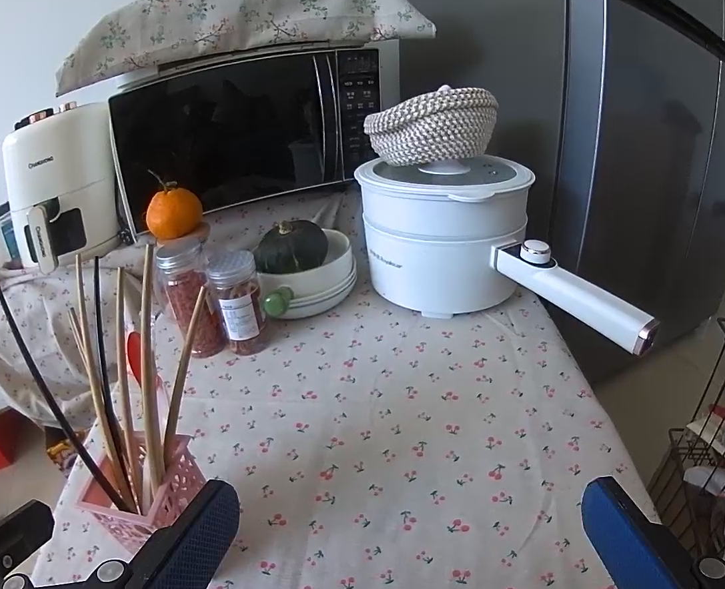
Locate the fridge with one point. (643,128)
